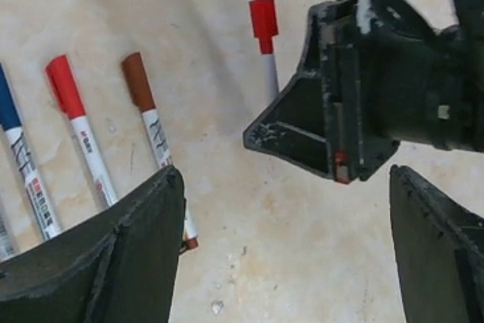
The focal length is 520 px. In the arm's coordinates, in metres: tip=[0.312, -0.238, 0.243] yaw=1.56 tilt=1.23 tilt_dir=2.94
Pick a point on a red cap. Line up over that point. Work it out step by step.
Red cap: pixel (60, 73)
Spot straight below the gripper: (131, 234)
Gap right in the image ~ -0.058 m
Gap up in the image ~ 0.097 m
Image right, in the arm's axes = (cos(yaw), sin(yaw)) = (cos(1.56), sin(1.56)) = (0.011, 1.000)
Image up, in the arm's axes = (-sin(yaw), cos(yaw)) = (-1.000, 0.011)
Move = gap right * image right + gap up * image up = -0.058 * (0.011, 1.000) + 0.097 * (-1.000, 0.011) = (-0.098, -0.057) m
Goal = tip + move = (0.312, -0.238) + (-0.098, -0.057) = (0.214, -0.295) m
Distance to move = sqrt((-0.098)**2 + (-0.057)**2) = 0.113 m
Already lined up (within 0.02 m)? 0.113 >= 0.02, so no
